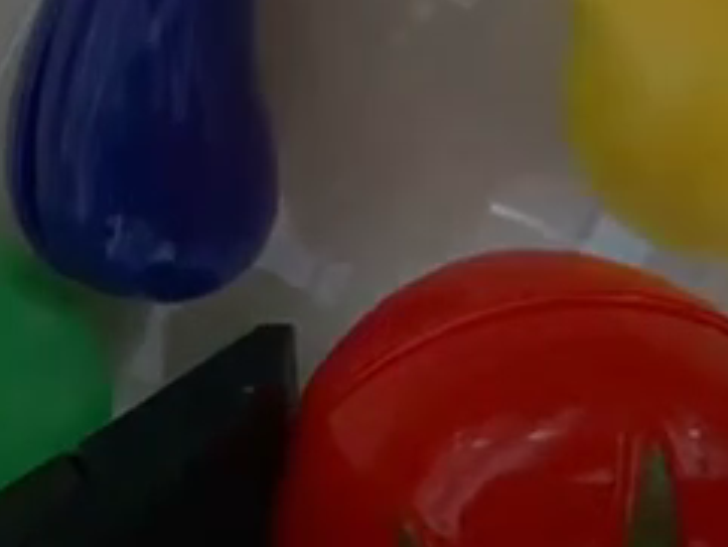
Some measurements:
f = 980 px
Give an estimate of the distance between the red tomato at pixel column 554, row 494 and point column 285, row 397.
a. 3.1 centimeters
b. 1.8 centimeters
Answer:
a. 3.1 centimeters
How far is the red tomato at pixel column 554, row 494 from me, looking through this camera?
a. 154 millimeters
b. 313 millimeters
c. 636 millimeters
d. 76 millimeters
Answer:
d. 76 millimeters
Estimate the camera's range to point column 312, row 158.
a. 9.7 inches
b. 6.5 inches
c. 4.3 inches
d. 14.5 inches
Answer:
b. 6.5 inches
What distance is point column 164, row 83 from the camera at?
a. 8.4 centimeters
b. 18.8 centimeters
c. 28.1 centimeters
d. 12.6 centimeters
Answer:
d. 12.6 centimeters
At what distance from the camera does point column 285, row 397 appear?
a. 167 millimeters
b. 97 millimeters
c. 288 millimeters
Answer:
b. 97 millimeters
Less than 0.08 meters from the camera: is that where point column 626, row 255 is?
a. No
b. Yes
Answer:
a. No
